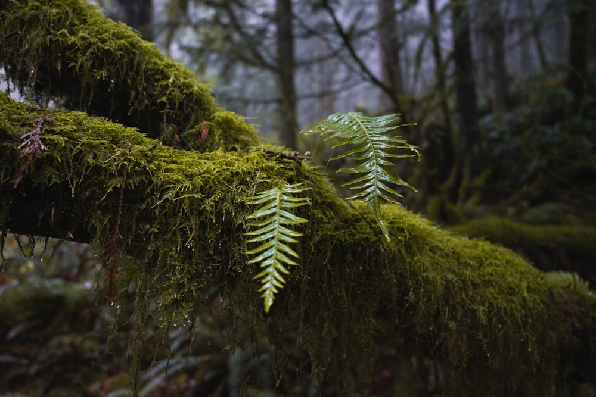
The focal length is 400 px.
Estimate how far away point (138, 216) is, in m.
0.57
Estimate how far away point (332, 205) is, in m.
0.65
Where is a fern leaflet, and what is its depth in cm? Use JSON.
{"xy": [275, 235], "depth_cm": 48.7}
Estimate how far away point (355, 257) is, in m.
0.63
